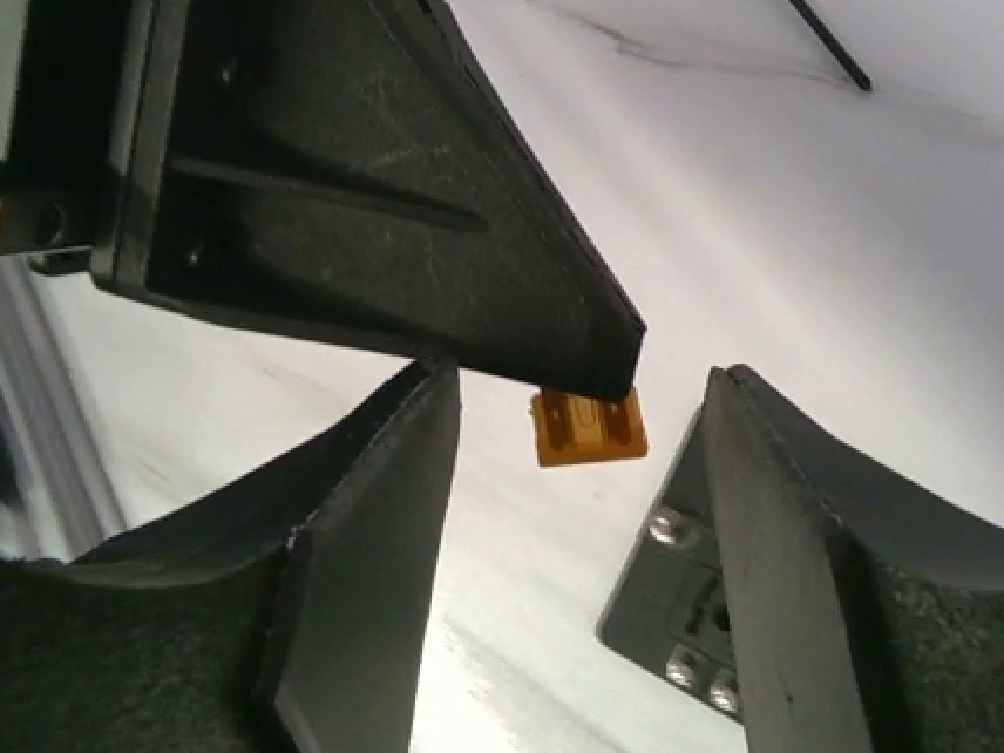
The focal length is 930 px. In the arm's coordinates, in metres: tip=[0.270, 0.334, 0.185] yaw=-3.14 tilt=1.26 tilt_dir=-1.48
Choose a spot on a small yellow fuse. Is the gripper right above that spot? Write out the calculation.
Small yellow fuse: at (582, 430)
Going straight down, the gripper lands at: (562, 382)
Gap right in the image ≈ 0.001 m
Gap up in the image ≈ -0.005 m
Image right, in the arm's axes = (cos(yaw), sin(yaw)) = (cos(-3.14), sin(-3.14)) = (-1.000, -0.002)
Image up, in the arm's axes = (-sin(yaw), cos(yaw)) = (0.002, -1.000)
Move = gap right × image right + gap up × image up = 0.001 × (-1.000, -0.002) + (-0.005) × (0.002, -1.000) = (-0.001, 0.005) m
Goal = tip + move = (0.270, 0.334) + (-0.001, 0.005) = (0.269, 0.339) m
Length of the move = √((-0.001)² + 0.005²) = 0.005 m
Lined up (within 0.02 m)? 0.005 < 0.02, so yes
